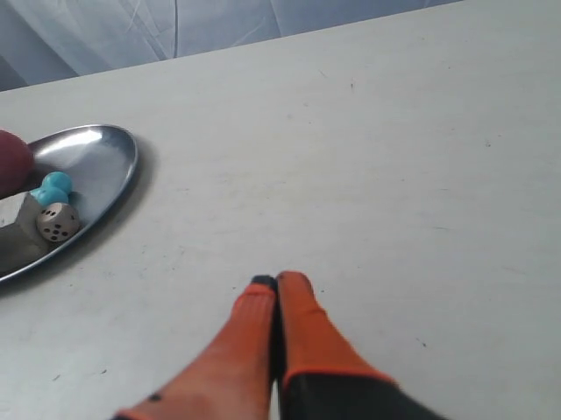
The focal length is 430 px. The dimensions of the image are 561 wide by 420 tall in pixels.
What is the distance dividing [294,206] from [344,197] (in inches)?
1.78

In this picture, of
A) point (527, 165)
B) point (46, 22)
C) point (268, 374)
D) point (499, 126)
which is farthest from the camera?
point (46, 22)

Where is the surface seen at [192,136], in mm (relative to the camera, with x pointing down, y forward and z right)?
(-69, 529, -106)

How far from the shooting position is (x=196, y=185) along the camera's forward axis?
1.487ft

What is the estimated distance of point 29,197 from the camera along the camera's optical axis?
1.438ft

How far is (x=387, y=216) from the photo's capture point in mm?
348

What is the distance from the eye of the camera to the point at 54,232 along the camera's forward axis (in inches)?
16.96

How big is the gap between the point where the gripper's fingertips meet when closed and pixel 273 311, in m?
0.026

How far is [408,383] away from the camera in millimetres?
253

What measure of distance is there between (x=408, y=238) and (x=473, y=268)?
0.164 feet

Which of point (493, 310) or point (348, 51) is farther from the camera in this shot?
point (348, 51)

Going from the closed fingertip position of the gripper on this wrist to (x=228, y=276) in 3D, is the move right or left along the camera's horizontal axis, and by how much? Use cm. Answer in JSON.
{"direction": "left", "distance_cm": 4.1}

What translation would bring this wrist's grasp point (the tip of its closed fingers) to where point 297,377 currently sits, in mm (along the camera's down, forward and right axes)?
(-2, -49, 4)

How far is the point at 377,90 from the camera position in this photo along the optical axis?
48.8 centimetres

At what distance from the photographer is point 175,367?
30.4 cm

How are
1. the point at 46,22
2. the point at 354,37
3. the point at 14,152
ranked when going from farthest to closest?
1. the point at 46,22
2. the point at 354,37
3. the point at 14,152

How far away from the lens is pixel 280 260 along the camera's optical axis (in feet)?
1.137

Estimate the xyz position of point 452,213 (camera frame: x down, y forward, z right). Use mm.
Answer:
(16, 332, 133)

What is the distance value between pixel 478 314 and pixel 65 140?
21.36 inches

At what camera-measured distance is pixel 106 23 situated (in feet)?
2.911

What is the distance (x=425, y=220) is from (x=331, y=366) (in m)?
0.281

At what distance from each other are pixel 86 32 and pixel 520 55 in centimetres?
82.6

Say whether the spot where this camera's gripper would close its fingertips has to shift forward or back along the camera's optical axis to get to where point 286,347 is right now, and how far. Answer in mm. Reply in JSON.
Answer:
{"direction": "back", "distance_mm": 30}

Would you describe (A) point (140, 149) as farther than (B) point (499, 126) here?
Yes

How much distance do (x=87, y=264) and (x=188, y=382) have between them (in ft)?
1.248

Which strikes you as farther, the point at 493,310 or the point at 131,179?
the point at 131,179

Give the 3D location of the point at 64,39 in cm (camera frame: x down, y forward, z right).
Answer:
(-33.1, 94.5, -46.5)
